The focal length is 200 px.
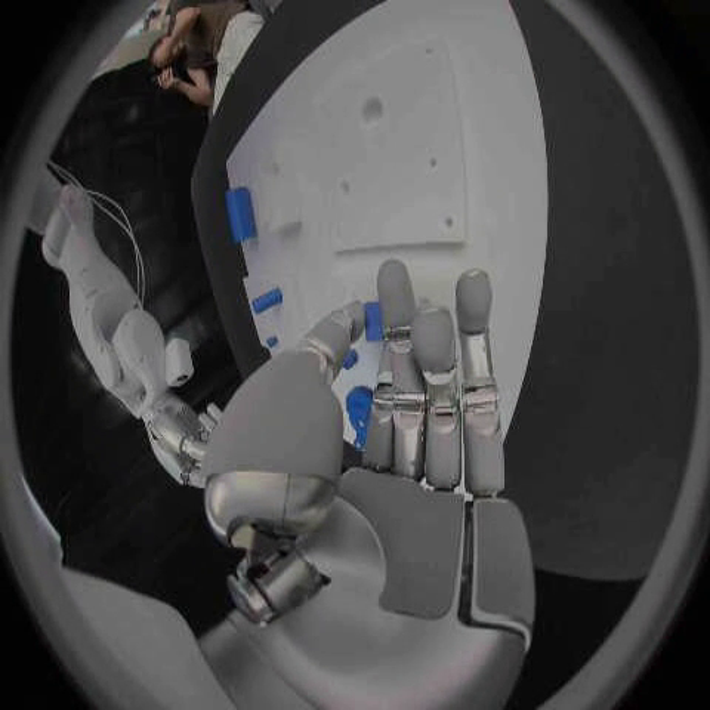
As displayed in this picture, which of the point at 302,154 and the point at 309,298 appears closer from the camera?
the point at 302,154

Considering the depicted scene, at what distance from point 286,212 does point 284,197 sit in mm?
12

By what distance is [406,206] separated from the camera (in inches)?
4.70

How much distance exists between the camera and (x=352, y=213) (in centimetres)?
14.5

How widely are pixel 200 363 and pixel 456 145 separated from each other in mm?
1247

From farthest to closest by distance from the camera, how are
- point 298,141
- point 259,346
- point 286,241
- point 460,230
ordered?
1. point 259,346
2. point 286,241
3. point 298,141
4. point 460,230

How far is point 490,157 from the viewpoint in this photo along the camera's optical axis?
3.26 inches

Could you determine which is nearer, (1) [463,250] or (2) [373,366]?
(1) [463,250]

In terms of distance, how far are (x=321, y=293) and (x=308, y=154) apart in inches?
4.48

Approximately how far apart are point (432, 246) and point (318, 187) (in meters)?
0.112

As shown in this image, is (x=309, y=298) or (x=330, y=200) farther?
(x=309, y=298)

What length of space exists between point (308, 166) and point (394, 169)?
94mm

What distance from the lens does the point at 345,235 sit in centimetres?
15.7

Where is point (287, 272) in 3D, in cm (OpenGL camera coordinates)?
(-8.3, 7.6, -21.8)

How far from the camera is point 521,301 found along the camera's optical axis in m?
0.104

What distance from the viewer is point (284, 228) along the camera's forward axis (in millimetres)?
202

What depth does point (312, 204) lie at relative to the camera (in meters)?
0.170

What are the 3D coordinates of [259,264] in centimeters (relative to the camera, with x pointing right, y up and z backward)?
(-14.7, 10.7, -26.4)

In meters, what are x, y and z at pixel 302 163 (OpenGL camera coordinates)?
(-0.055, 0.148, -0.158)

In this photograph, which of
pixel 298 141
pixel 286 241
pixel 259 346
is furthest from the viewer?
pixel 259 346

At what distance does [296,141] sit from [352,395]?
0.744 ft

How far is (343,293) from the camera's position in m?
0.189

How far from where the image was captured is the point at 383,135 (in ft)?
0.349
